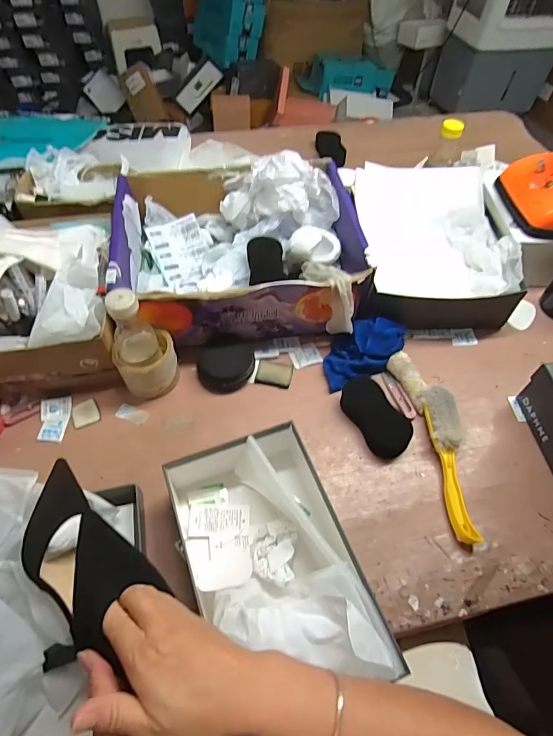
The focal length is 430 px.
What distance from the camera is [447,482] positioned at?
0.603m

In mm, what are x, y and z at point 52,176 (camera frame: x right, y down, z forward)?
(-434, -371, 826)

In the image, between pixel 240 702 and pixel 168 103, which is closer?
pixel 240 702

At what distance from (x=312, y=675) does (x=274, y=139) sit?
46.77 inches

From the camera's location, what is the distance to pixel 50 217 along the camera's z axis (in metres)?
0.789

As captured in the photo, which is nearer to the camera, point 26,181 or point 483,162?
point 26,181

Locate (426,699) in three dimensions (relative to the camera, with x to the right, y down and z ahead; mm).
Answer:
(109, 242, 310)

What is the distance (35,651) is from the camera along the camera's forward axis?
461 mm

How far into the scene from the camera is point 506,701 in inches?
36.96

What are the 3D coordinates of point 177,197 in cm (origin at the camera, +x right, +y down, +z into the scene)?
(-22.3, -38.3, 95.4)

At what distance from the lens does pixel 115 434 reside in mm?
640

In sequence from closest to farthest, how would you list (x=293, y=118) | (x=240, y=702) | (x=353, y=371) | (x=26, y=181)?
1. (x=240, y=702)
2. (x=353, y=371)
3. (x=26, y=181)
4. (x=293, y=118)

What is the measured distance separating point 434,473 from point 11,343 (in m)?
0.649

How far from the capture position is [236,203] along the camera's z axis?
31.10 inches

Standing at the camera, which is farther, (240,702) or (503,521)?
(503,521)

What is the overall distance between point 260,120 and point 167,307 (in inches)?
81.63

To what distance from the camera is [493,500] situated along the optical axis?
0.594 m

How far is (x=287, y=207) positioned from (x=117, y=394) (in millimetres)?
420

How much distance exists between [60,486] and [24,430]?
183 mm

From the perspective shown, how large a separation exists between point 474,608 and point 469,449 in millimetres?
216

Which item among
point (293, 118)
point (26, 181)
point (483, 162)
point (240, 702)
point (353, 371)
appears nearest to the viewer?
point (240, 702)

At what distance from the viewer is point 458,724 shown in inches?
11.52

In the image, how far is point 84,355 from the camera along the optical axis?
0.656 metres
